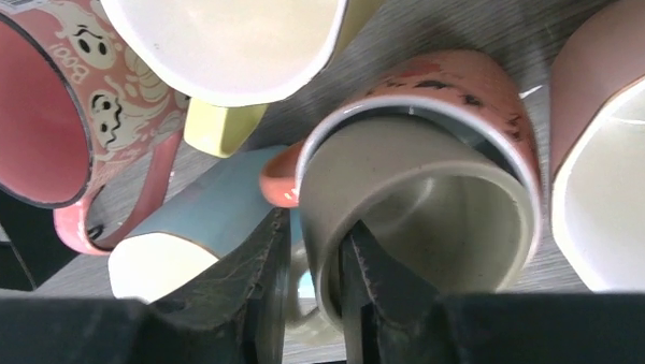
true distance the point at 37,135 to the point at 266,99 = 13.7 centimetres
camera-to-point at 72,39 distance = 16.5 centimetres
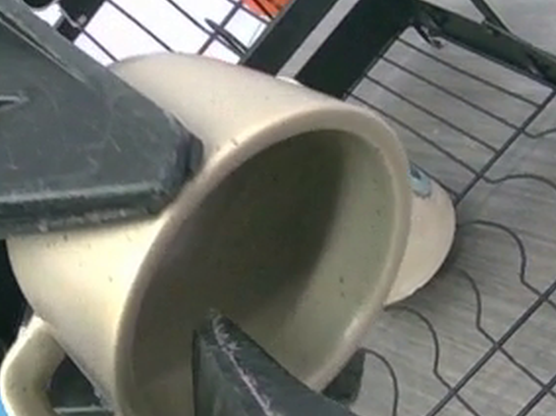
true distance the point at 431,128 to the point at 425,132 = 0.5 centimetres
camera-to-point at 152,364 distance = 15.0 centimetres
